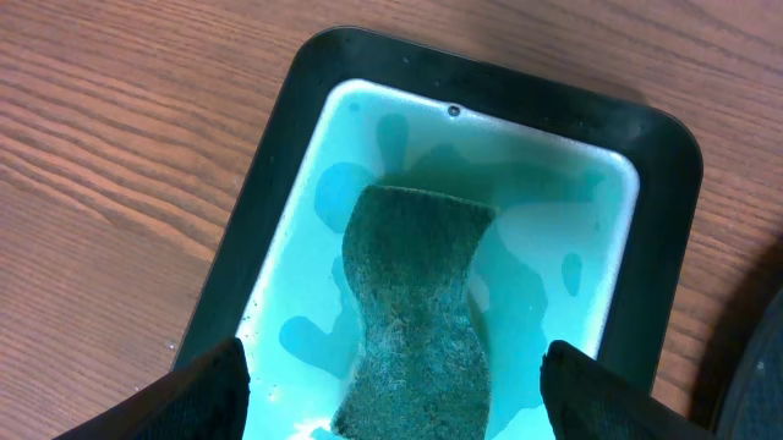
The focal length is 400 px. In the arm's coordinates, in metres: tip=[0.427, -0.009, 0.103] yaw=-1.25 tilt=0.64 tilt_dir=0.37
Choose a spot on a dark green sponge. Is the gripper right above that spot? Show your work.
Dark green sponge: pixel (416, 304)
Spot straight below the gripper: (398, 331)
Error right in the picture ~ 0.007 m
Error up in the picture ~ 0.011 m
Picture right, in the arm's axes = (cos(yaw), sin(yaw)) = (cos(-1.25), sin(-1.25)) = (0.315, -0.949)
Picture up, in the arm's axes = (-sin(yaw), cos(yaw)) = (0.949, 0.315)
Move = error right * picture right + error up * picture up = 0.007 * (0.315, -0.949) + 0.011 * (0.949, 0.315) = (0.013, -0.003) m
New position = tip + move = (0.427, -0.009) + (0.013, -0.003) = (0.440, -0.012) m
Length of the move = sqrt(0.013**2 + (-0.003)**2) = 0.013 m
Lined up (within 0.02 m)? 0.013 < 0.02, so yes
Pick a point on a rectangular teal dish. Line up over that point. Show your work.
Rectangular teal dish: pixel (306, 171)
Spot straight below the gripper: (398, 331)
Error right in the picture ~ -0.051 m
Error up in the picture ~ 0.080 m
Picture right, in the arm's axes = (cos(yaw), sin(yaw)) = (cos(-1.25), sin(-1.25)) = (0.315, -0.949)
Picture up, in the arm's axes = (-sin(yaw), cos(yaw)) = (0.949, 0.315)
Move = error right * picture right + error up * picture up = -0.051 * (0.315, -0.949) + 0.080 * (0.949, 0.315) = (0.060, 0.074) m
New position = tip + move = (0.427, -0.009) + (0.060, 0.074) = (0.487, 0.065) m
Length of the move = sqrt(0.060**2 + 0.074**2) = 0.095 m
Lined up before moving (within 0.02 m)? 0.095 >= 0.02, so no
